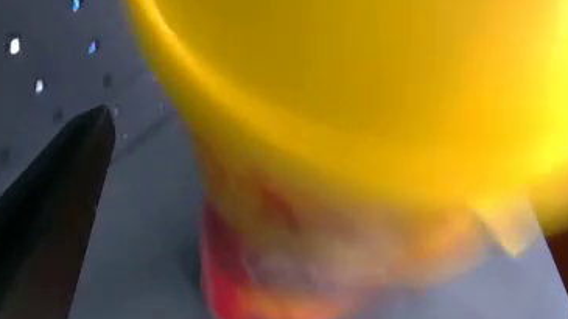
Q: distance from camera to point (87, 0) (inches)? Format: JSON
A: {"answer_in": 7.8}
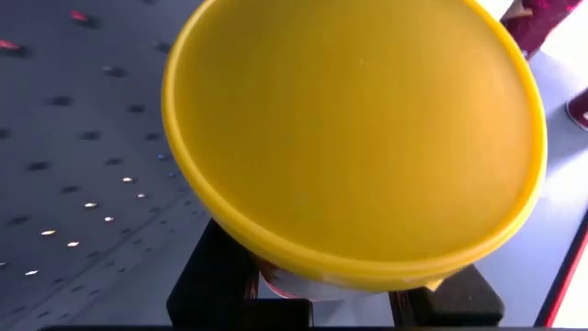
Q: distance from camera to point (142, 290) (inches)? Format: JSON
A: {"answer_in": 10.5}
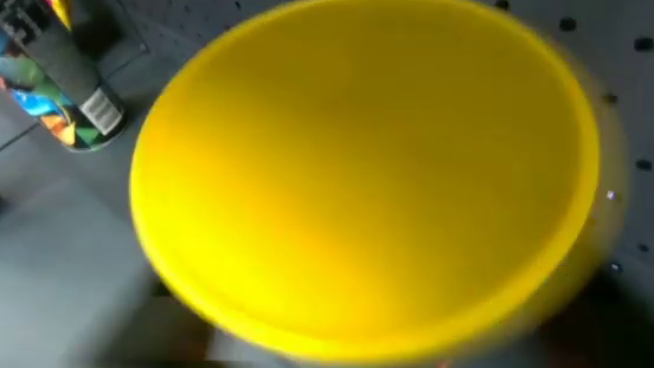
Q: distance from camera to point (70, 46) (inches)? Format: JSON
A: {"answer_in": 12.4}
